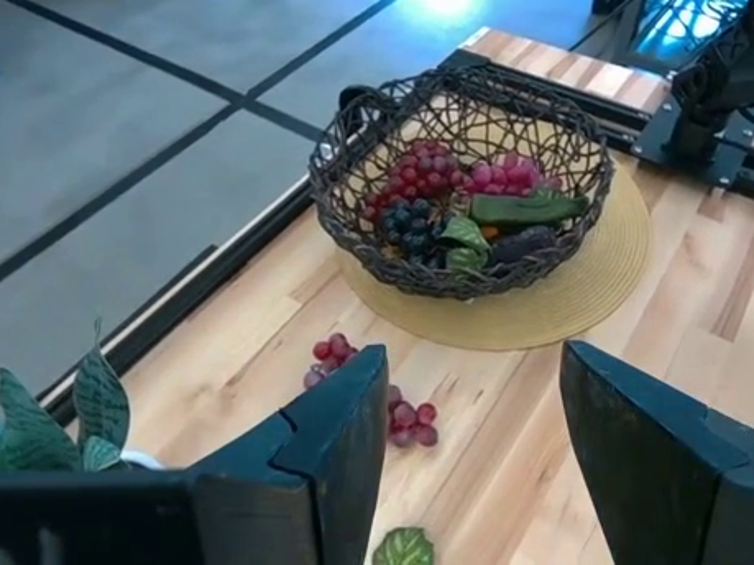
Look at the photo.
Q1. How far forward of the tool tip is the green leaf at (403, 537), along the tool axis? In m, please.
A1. 0.23

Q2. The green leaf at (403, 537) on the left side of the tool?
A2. yes

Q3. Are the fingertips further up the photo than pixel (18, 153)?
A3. no

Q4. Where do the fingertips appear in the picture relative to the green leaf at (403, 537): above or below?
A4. above

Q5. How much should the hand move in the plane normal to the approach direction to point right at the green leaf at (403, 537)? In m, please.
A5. left: 0.03, down: 0.28

